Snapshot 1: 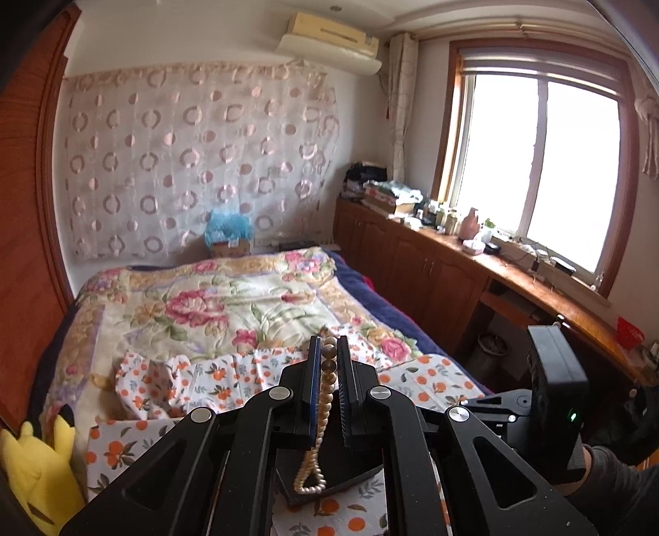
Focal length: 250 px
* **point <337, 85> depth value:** 1.68m
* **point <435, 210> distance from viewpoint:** 1.73m
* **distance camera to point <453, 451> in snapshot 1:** 0.05m
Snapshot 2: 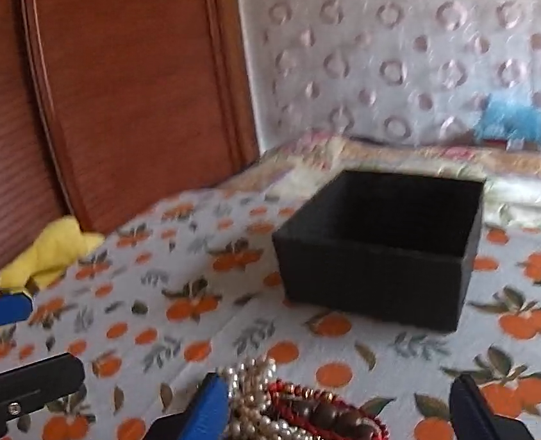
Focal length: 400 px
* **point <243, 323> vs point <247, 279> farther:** point <247, 279>
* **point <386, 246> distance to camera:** 0.34m
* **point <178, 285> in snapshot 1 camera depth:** 1.07m
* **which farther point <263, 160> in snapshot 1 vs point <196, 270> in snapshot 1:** point <263, 160> in snapshot 1
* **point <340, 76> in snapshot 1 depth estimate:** 1.64m
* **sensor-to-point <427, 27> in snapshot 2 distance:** 1.74m
